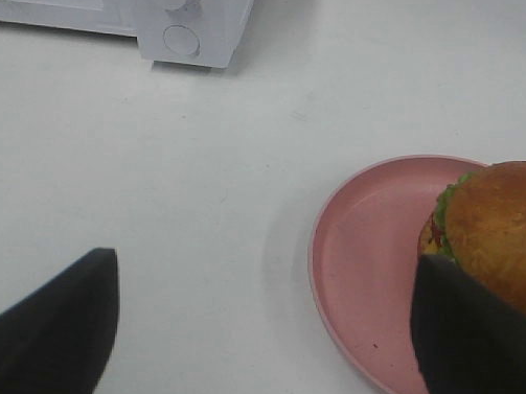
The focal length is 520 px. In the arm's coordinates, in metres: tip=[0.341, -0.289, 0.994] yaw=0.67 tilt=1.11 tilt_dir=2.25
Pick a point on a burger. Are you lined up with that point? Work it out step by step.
Burger: pixel (522, 239)
Where the gripper would land, going straight down: below the picture
Offset right in the picture ≈ 0.150 m
Offset up in the picture ≈ 0.113 m
Picture right, in the arm's axes = (cos(yaw), sin(yaw)) = (cos(0.67), sin(0.67)) = (0.784, 0.621)
Picture up, in the arm's axes = (-sin(yaw), cos(yaw)) = (-0.621, 0.784)
Move = offset right × picture right + offset up × picture up = 0.150 × (0.784, 0.621) + 0.113 × (-0.621, 0.784) = (0.047, 0.182) m
Goal = tip + move = (0.341, -0.289) + (0.047, 0.182) = (0.388, -0.107) m
Length of the move = √(0.047² + 0.182²) = 0.188 m
Lined up (within 0.02 m)? 0.188 ≥ 0.02, so no
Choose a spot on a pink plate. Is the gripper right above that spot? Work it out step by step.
Pink plate: pixel (375, 265)
Where the gripper would land, going straight down: below the picture
Offset right in the picture ≈ 0.079 m
Offset up in the picture ≈ 0.145 m
Picture right, in the arm's axes = (cos(yaw), sin(yaw)) = (cos(0.67), sin(0.67)) = (0.784, 0.621)
Picture up, in the arm's axes = (-sin(yaw), cos(yaw)) = (-0.621, 0.784)
Move = offset right × picture right + offset up × picture up = 0.079 × (0.784, 0.621) + 0.145 × (-0.621, 0.784) = (-0.028, 0.163) m
Goal = tip + move = (0.341, -0.289) + (-0.028, 0.163) = (0.313, -0.126) m
Length of the move = √((-0.028)² + 0.163²) = 0.165 m
Lined up (within 0.02 m)? 0.165 ≥ 0.02, so no
